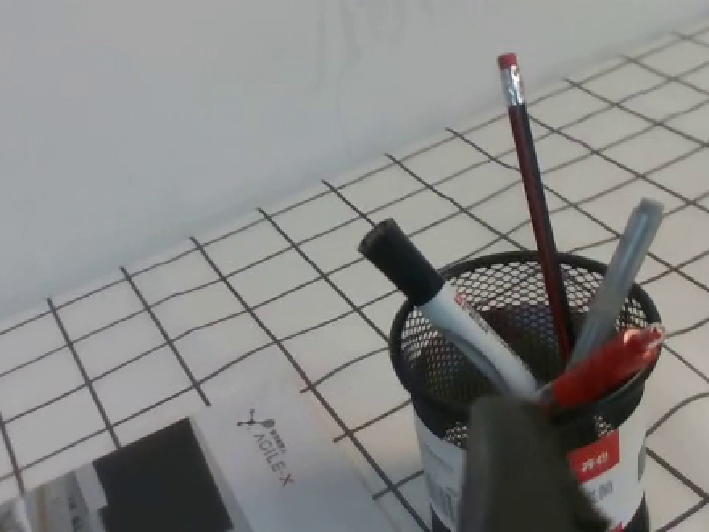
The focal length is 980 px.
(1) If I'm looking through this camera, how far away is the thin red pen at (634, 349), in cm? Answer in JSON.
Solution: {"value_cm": 30.6}
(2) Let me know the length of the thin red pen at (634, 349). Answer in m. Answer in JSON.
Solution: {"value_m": 0.045}
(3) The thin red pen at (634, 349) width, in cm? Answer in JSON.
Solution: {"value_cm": 1.3}
